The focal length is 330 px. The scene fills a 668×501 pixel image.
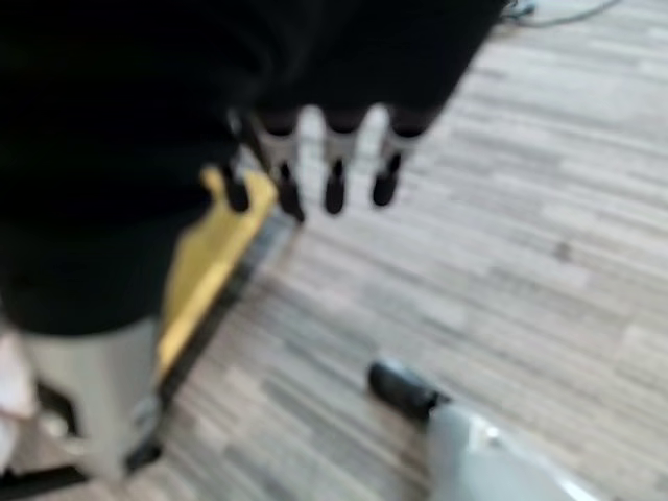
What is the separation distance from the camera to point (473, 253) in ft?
1.756

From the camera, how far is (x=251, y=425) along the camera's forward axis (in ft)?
1.723

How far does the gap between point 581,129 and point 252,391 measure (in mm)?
715

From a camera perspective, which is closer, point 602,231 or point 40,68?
point 40,68

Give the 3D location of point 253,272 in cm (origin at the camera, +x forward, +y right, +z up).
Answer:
(62.3, -12.7, -1.2)

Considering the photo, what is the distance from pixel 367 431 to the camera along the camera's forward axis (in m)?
0.483

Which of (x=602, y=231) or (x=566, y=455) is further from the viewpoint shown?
(x=602, y=231)

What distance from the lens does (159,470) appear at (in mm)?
535

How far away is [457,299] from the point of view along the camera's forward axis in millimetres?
516

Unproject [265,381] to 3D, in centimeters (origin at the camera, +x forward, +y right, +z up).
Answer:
(54.4, -9.0, -19.1)

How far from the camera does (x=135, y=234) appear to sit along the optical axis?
0.053 m

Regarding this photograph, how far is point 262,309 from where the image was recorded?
591mm

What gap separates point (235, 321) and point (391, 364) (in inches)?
11.25

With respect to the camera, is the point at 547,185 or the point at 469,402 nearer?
the point at 469,402

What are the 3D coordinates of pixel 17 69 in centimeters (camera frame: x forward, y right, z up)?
(4.0, -3.8, 2.5)

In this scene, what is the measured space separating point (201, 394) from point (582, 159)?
0.751 meters

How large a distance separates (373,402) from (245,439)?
21.1cm

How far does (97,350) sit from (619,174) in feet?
2.337

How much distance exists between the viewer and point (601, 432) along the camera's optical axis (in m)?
0.415

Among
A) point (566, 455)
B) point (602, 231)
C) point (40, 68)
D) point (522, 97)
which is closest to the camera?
point (40, 68)

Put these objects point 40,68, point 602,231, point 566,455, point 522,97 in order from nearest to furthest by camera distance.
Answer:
point 40,68, point 566,455, point 602,231, point 522,97

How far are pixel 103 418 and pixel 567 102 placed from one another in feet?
2.579

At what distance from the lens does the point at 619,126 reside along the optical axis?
1.802ft
